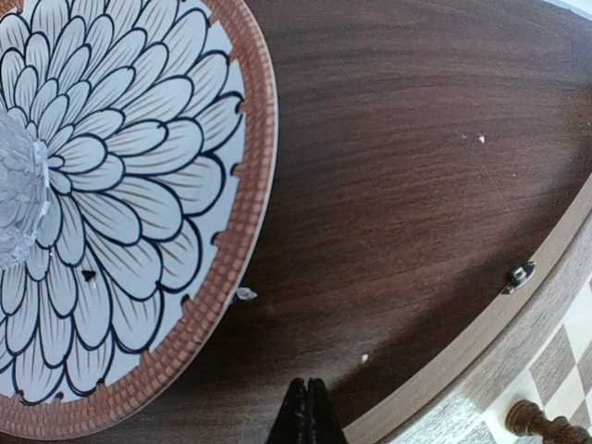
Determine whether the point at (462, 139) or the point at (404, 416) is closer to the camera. the point at (404, 416)
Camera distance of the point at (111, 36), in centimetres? 10.6 cm
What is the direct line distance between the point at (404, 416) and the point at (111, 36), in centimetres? 20.3 cm
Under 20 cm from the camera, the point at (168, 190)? yes
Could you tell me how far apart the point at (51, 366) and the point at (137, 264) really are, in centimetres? 5.4 cm
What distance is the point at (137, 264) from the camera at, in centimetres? 9.8 cm
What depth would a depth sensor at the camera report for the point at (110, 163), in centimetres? 10.3 cm
